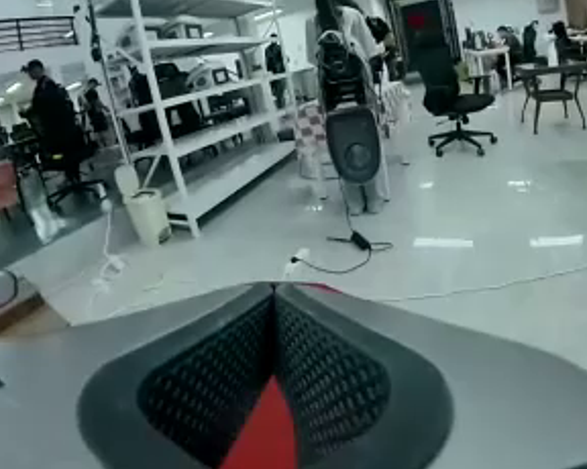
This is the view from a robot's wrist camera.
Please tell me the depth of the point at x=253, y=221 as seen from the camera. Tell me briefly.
The distance from the camera to the point at x=253, y=221 is 220 centimetres.

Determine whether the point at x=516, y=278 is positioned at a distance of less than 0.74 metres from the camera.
No

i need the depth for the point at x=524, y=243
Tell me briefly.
The point at x=524, y=243 appears at a camera distance of 133 centimetres.

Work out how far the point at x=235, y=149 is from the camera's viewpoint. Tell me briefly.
Measured from the camera, the point at x=235, y=149 is 341 centimetres away.

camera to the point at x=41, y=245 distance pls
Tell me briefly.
Seen from the camera, the point at x=41, y=245 lies at a depth of 171 centimetres.

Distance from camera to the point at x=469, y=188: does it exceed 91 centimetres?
Yes

